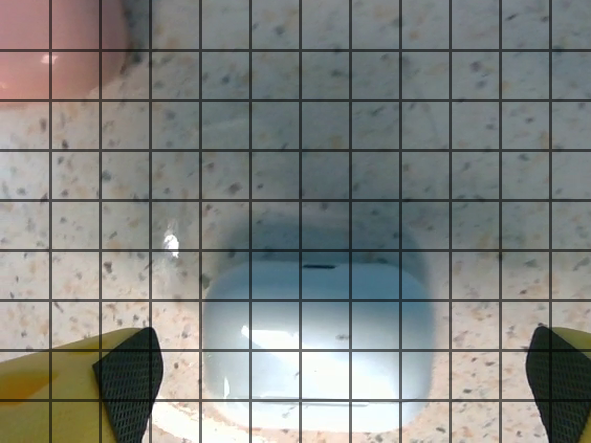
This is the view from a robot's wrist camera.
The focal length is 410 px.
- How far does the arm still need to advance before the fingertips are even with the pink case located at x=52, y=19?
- 2.0 centimeters from the fingertips.
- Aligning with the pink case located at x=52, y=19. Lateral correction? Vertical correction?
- 5.8 centimeters left and 6.8 centimeters up.
